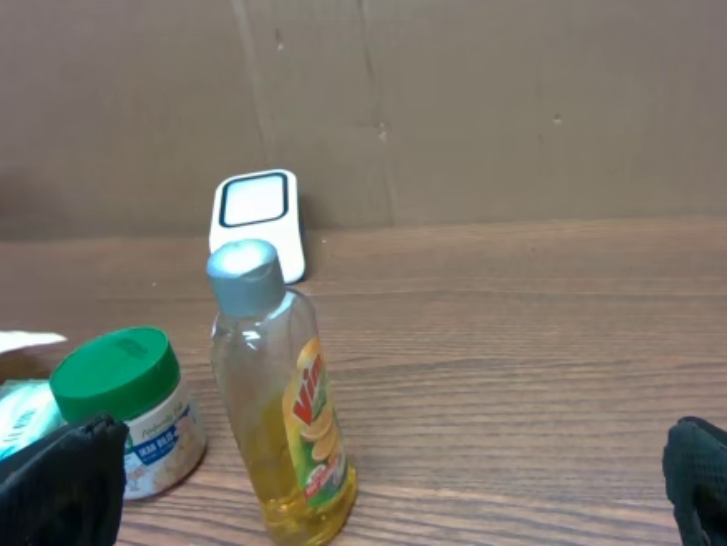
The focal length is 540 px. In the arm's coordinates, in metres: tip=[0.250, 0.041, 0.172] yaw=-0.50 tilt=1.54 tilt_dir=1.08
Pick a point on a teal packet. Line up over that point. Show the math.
Teal packet: at (12, 415)
Spot straight below the gripper: below the picture
Error right in the picture ≈ -0.298 m
Error up in the picture ≈ 0.206 m
Picture right, in the arm's axes = (cos(yaw), sin(yaw)) = (cos(-0.50), sin(-0.50)) = (0.878, -0.479)
Picture up, in the arm's axes = (-sin(yaw), cos(yaw)) = (0.479, 0.878)
Move = error right × picture right + error up × picture up = -0.298 × (0.878, -0.479) + 0.206 × (0.479, 0.878) = (-0.163, 0.324) m
New position = tip + move = (0.250, 0.041) + (-0.163, 0.324) = (0.087, 0.365) m
Length of the move = √((-0.163)² + 0.324²) = 0.363 m
Already lined up (within 0.02 m)? 0.363 ≥ 0.02, so no
